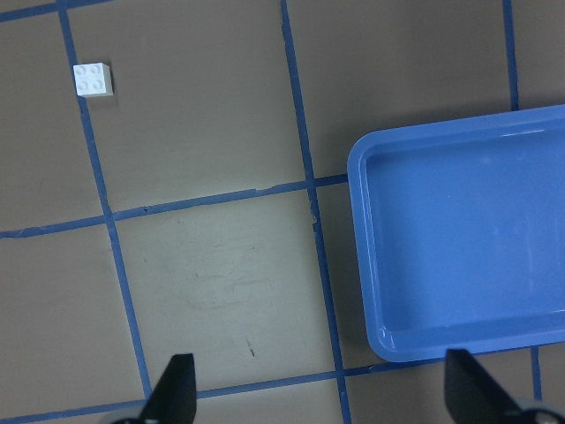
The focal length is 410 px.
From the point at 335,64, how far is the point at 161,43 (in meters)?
0.20

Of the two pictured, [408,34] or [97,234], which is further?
[97,234]

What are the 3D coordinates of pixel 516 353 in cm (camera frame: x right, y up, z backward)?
(28.3, -17.2, -50.0)

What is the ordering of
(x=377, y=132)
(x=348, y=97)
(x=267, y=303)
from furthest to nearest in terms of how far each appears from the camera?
1. (x=267, y=303)
2. (x=348, y=97)
3. (x=377, y=132)

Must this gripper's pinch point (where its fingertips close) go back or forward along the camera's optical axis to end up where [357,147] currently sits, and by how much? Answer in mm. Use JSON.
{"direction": "forward", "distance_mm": 277}

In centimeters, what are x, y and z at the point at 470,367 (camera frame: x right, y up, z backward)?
(5.8, -4.8, -12.8)

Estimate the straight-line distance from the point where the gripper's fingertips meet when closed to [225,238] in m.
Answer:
0.34

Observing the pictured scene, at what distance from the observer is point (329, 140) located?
0.47m

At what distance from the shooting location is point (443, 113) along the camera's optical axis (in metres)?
0.46

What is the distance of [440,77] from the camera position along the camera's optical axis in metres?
0.46

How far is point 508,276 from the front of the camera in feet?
1.59

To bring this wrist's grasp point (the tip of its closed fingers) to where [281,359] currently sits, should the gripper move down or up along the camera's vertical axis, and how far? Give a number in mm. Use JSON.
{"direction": "down", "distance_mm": 125}

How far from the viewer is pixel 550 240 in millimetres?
478

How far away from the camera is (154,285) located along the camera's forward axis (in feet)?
1.64

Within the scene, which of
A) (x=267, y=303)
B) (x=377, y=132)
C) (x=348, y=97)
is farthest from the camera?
(x=267, y=303)

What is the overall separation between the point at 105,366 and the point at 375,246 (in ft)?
1.21

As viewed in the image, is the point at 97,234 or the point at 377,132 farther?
the point at 97,234

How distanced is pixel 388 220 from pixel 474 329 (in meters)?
0.17

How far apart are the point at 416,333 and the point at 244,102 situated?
339 millimetres

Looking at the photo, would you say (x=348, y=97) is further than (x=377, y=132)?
Yes

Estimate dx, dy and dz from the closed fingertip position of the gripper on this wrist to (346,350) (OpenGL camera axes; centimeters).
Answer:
(6.4, -11.1, -34.6)

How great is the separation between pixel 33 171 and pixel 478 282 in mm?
542

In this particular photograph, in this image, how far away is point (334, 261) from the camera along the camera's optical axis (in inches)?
19.35

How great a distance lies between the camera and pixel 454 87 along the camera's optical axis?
1.505ft

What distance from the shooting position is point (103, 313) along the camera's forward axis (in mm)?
505

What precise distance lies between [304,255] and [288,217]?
5.0 cm

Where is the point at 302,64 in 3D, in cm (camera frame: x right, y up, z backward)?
(2.0, 16.7, -46.0)
